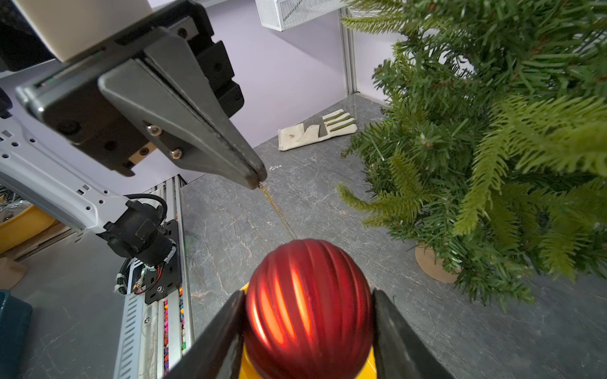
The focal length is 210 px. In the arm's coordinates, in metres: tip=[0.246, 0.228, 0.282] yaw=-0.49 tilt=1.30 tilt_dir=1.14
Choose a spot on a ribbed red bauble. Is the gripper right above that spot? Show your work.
Ribbed red bauble: pixel (308, 334)
Spot straight below the gripper: (306, 305)
Offset right in the picture ≈ 0.006 m
Offset up in the picture ≈ -0.017 m
Picture right, in the arm's axes = (cos(yaw), sin(yaw)) = (cos(-0.49), sin(-0.49)) = (0.882, -0.471)
Picture up, in the arm's axes = (-sin(yaw), cos(yaw)) = (0.471, 0.882)
Move = offset right × picture right + offset up × picture up = 0.006 × (0.882, -0.471) + (-0.017) × (0.471, 0.882) = (-0.003, -0.018) m
Target = tip + move = (0.246, 0.228) + (-0.003, -0.018) = (0.243, 0.210) m
Distance to move = √((-0.003)² + (-0.018)²) = 0.018 m
Lined up (within 0.02 m)? 0.018 < 0.02, so yes
